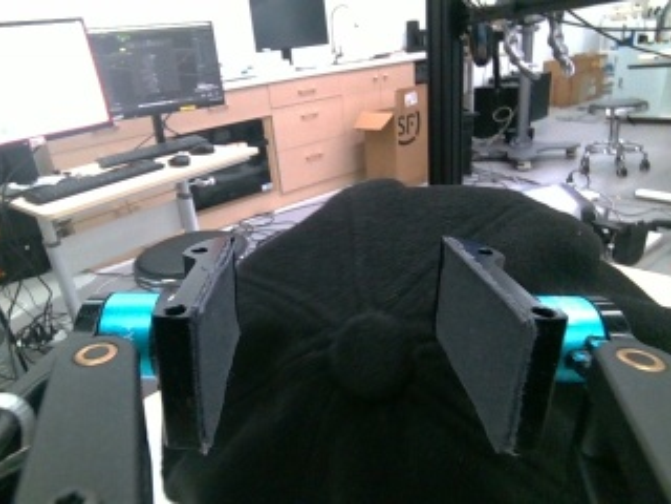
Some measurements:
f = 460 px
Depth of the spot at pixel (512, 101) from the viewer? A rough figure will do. About 3.8 metres
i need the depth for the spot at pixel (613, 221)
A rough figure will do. About 2.0 metres
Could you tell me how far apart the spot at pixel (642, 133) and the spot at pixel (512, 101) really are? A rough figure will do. About 1.2 metres
